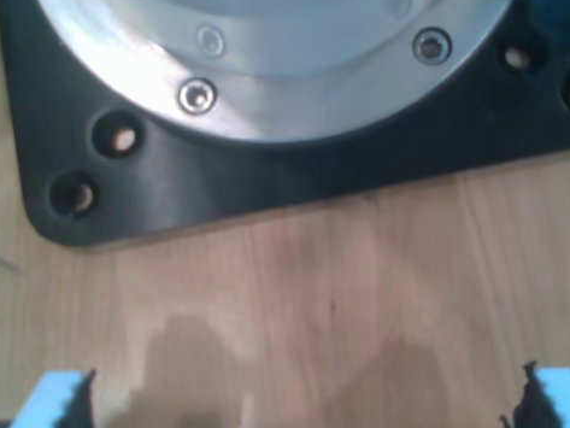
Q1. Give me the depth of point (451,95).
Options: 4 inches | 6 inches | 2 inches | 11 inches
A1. 6 inches

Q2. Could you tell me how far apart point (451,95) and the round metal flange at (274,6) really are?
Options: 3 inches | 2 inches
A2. 3 inches

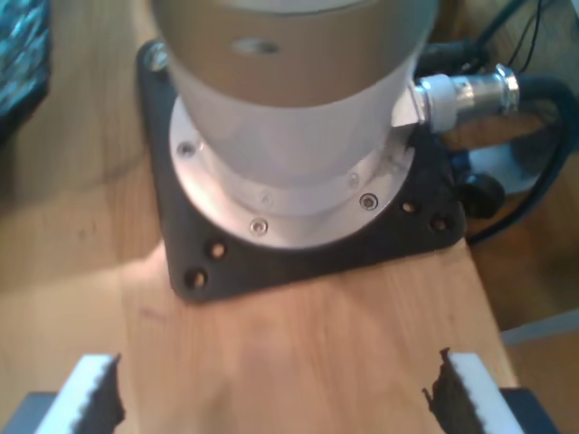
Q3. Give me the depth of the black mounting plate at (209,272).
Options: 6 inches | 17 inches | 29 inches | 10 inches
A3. 10 inches

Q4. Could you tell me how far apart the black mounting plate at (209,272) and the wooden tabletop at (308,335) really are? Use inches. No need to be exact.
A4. 2 inches

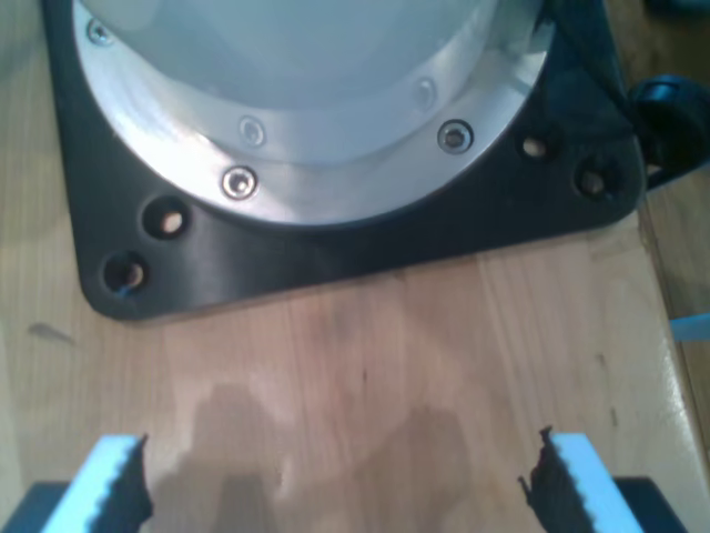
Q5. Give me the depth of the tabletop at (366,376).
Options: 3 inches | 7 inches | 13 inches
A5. 7 inches

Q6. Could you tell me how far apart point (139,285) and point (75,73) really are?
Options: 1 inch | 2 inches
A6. 2 inches

